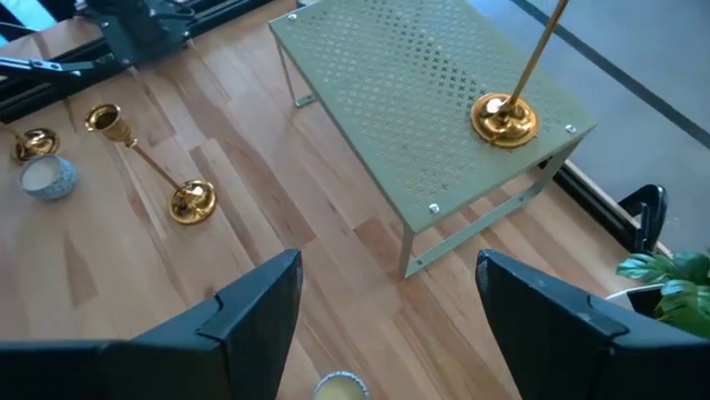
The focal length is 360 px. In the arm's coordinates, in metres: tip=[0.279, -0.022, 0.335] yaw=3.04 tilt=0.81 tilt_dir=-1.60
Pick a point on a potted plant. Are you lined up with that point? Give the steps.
Potted plant: pixel (679, 295)
Where the gripper would land, going straight down: (394, 346)
Gap right in the image ≈ 0.258 m
Gap up in the image ≈ 0.033 m
Image right, in the arm's axes = (cos(yaw), sin(yaw)) = (cos(3.04), sin(3.04)) = (-0.995, 0.101)
Image up, in the arm's axes = (-sin(yaw), cos(yaw)) = (-0.101, -0.995)
Move = gap right × image right + gap up × image up = 0.258 × (-0.995, 0.101) + 0.033 × (-0.101, -0.995) = (-0.260, -0.007) m
New position = tip + move = (0.279, -0.022) + (-0.260, -0.007) = (0.019, -0.029) m
Distance to move = √((-0.260)² + (-0.007)²) = 0.260 m
Lined up (within 0.02 m)? 0.260 ≥ 0.02, so no
